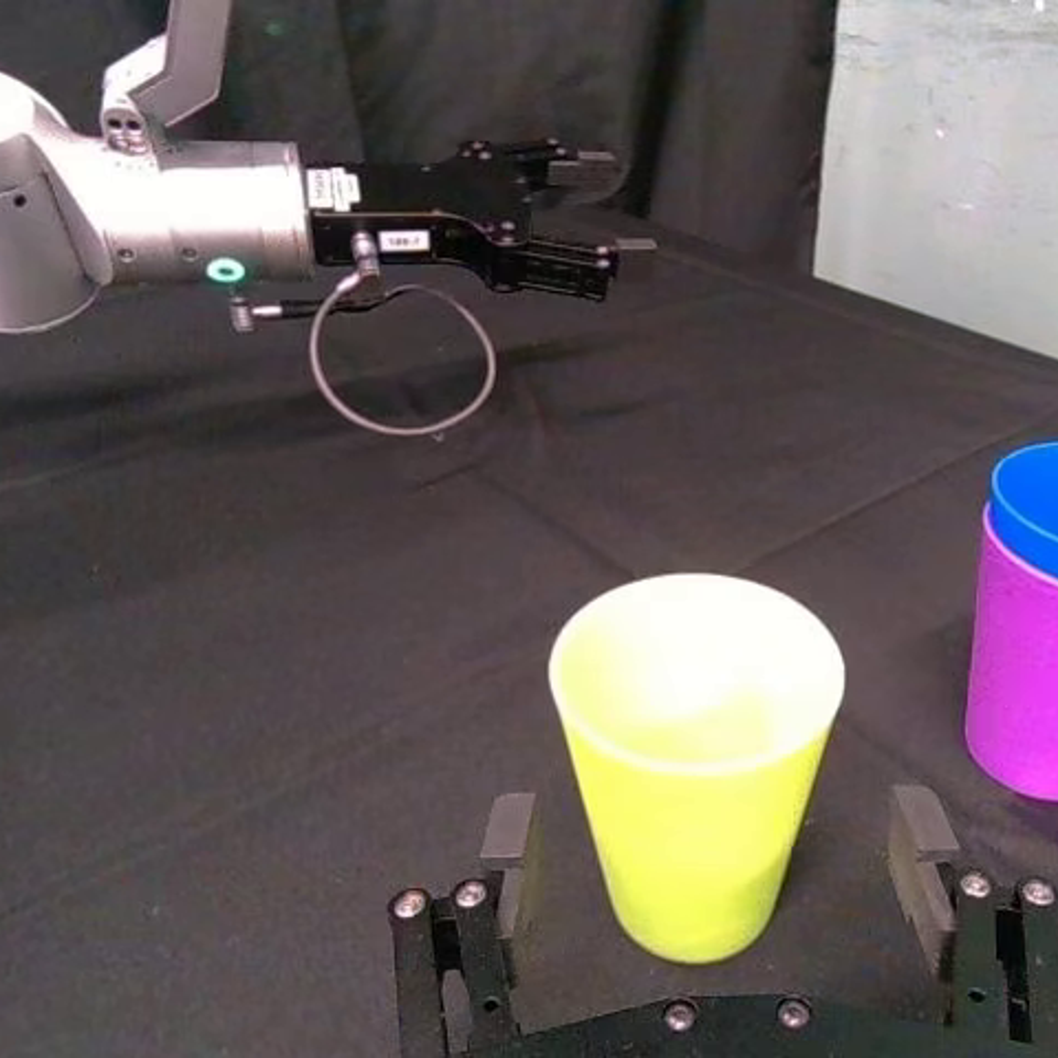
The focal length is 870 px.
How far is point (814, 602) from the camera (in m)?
0.34
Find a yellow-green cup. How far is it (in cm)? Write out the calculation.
Position in the image: (697, 682)
Edges: (669, 577), (766, 923)
Size in pixels = √((766 - 669)² + (923 - 577)²) = 359 px
Actual size ≈ 8.9 cm
Distance = focal length × actual size / size in pixels = 870 × 8.9 / 359 = 21.6 cm
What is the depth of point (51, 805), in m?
0.26
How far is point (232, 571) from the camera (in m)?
0.36
